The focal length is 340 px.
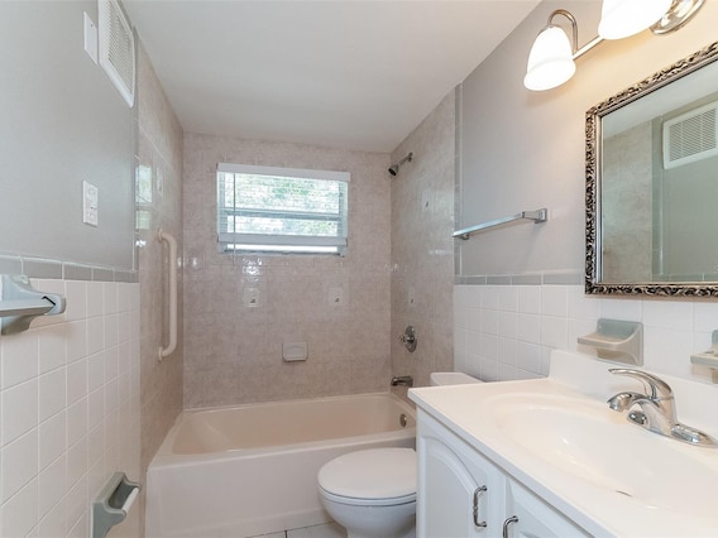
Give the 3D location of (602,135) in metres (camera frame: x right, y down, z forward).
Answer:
(0.73, -0.40, 1.03)

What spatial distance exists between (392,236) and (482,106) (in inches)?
48.1

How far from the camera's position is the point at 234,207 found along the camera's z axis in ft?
7.76

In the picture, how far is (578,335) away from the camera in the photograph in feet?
3.63

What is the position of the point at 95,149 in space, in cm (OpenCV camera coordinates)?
(-81, -37, 103)

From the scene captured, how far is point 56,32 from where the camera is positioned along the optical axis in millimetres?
835

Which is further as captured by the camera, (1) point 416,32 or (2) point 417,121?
(2) point 417,121

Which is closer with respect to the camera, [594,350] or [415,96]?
[594,350]

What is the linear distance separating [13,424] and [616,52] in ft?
5.84

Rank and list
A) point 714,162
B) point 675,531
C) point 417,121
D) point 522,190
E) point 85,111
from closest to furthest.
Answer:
point 675,531
point 714,162
point 85,111
point 522,190
point 417,121

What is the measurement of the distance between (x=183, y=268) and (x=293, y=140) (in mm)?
1186

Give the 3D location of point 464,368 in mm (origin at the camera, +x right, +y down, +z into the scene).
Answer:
(526, 496, 1695)

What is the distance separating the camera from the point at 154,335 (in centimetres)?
162

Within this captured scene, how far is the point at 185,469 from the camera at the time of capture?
156cm

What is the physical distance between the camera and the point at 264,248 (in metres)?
2.44

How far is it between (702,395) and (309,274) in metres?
2.12

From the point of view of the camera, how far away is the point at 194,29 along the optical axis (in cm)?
135

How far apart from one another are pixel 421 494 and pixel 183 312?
6.15ft

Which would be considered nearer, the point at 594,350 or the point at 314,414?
the point at 594,350

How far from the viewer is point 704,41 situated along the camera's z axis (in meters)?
0.79

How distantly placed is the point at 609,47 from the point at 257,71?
1427mm

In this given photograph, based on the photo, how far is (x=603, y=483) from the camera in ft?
2.61

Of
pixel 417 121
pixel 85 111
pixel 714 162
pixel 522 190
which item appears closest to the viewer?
pixel 714 162
